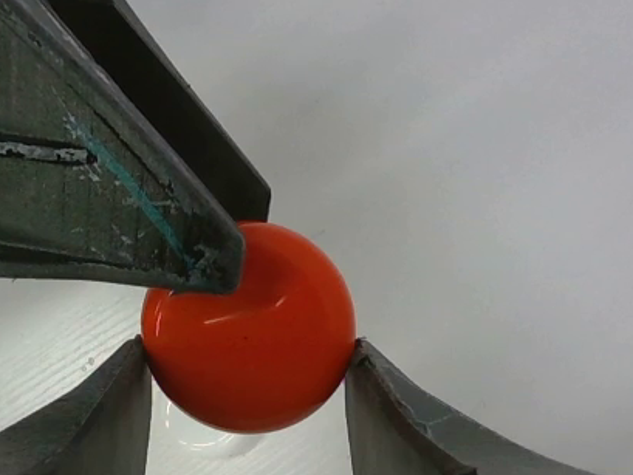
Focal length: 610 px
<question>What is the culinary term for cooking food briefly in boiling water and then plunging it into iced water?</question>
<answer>Blanching</answer>
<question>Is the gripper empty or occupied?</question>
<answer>Occupied</answer>
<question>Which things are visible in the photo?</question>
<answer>Shiny red rounded object, dark gripper fingers, pale surface</answer>
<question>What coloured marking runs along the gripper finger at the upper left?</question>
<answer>A teal streak</answer>
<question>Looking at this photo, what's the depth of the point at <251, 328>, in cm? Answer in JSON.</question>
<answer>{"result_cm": 12.8}</answer>
